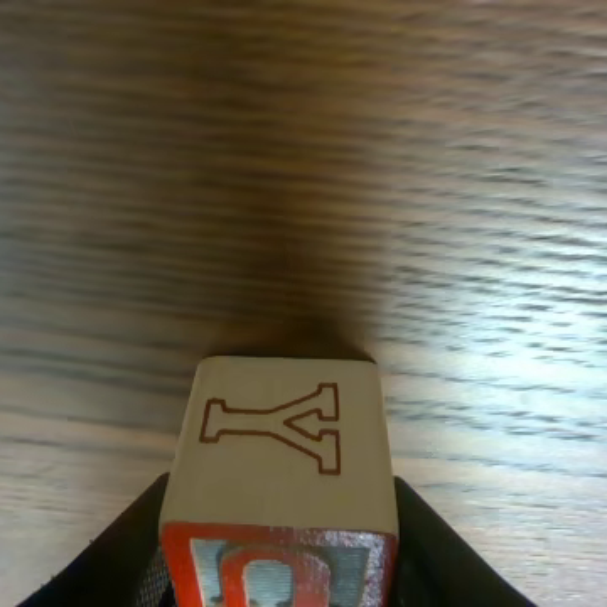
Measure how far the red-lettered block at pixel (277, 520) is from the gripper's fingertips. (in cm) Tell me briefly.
Measured from the fingertips, the red-lettered block at pixel (277, 520) is 2.8 centimeters away.
